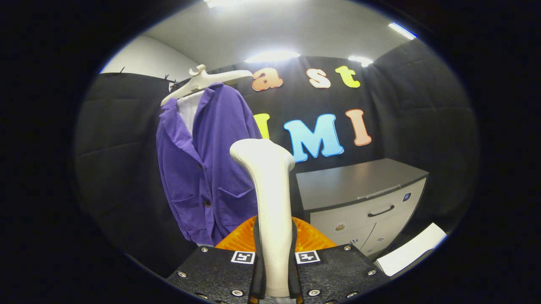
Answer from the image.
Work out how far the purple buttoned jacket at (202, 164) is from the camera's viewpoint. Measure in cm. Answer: 34 cm.
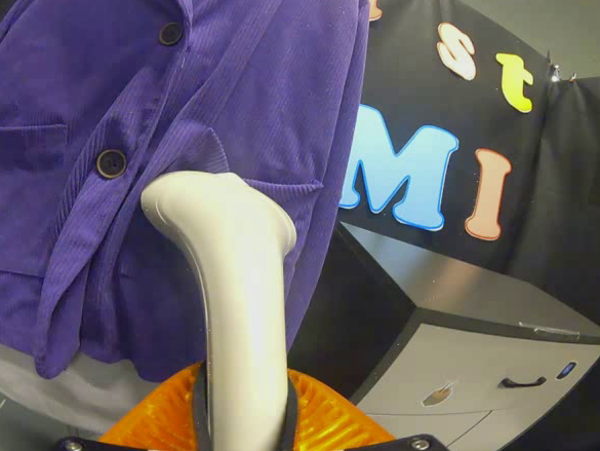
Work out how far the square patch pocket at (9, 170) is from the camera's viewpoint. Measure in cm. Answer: 19 cm.
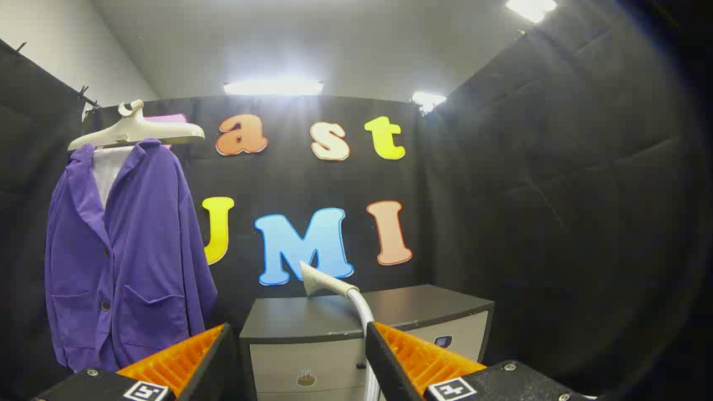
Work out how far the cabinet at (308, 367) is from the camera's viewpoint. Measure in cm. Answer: 38 cm.
